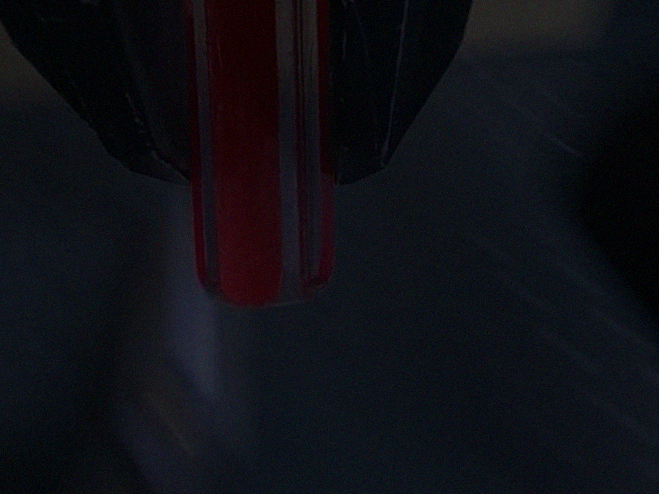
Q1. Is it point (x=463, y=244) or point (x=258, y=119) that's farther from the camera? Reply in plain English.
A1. In terms of distance to the camera, between point (x=463, y=244) and point (x=258, y=119) the larger belongs to point (x=463, y=244).

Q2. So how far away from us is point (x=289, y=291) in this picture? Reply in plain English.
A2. Measured from the camera, point (x=289, y=291) is 103 millimetres away.

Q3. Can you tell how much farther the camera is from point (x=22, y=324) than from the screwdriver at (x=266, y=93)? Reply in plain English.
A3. The additional distance from the camera to point (x=22, y=324), beyond the screwdriver at (x=266, y=93), is 94 millimetres.

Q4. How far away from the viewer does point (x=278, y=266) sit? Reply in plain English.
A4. In this image, the depth of point (x=278, y=266) is roughly 100 millimetres.

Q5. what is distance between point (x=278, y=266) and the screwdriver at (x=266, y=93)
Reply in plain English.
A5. Going straight from point (x=278, y=266) to the screwdriver at (x=266, y=93) covers 28 millimetres.

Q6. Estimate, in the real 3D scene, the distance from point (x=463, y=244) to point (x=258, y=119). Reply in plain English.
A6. Measured point to point, point (x=463, y=244) and point (x=258, y=119) are 154 millimetres apart.

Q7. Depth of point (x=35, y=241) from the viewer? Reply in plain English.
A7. The photo places point (x=35, y=241) at a depth of 210 millimetres.

